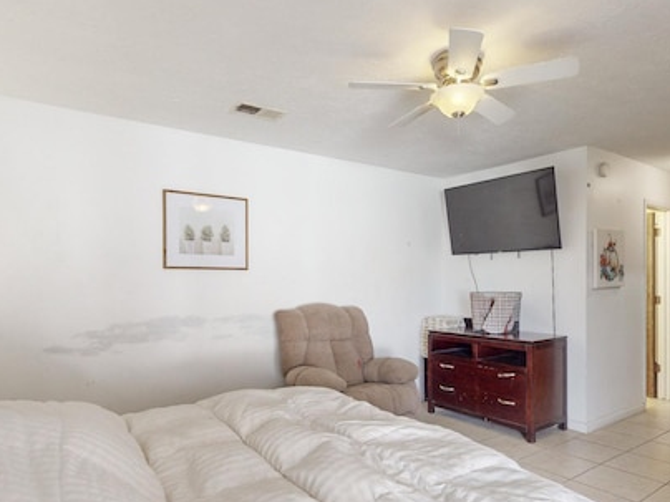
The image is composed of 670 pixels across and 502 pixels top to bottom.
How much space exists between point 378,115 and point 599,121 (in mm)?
1569

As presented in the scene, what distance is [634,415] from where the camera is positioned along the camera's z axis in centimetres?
406

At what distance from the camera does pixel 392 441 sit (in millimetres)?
1405

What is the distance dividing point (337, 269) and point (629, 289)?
273 centimetres

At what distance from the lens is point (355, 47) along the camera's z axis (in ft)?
7.06

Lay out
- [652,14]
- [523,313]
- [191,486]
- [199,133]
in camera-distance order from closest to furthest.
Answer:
[191,486] < [652,14] < [199,133] < [523,313]

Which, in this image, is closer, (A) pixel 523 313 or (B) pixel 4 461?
(B) pixel 4 461

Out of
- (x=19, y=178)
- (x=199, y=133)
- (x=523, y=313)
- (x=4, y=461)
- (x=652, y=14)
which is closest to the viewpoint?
(x=4, y=461)

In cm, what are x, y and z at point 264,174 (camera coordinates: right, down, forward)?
(-58, -61, 368)

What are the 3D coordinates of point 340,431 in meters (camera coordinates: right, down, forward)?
(0.02, 0.62, 1.46)

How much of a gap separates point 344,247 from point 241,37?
230cm

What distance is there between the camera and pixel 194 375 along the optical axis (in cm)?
318

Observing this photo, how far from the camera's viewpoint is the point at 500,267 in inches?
172

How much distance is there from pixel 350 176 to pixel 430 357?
1909 mm

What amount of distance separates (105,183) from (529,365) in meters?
3.39

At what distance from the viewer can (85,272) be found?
113 inches

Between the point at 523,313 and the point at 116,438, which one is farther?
the point at 523,313

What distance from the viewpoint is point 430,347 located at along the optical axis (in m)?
4.29

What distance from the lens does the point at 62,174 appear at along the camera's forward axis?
2838mm

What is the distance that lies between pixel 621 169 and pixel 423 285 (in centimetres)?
209

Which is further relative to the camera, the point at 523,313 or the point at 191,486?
the point at 523,313

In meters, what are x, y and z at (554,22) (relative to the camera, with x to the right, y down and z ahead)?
(0.94, -0.97, 1.95)

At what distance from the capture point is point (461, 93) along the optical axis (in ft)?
6.67
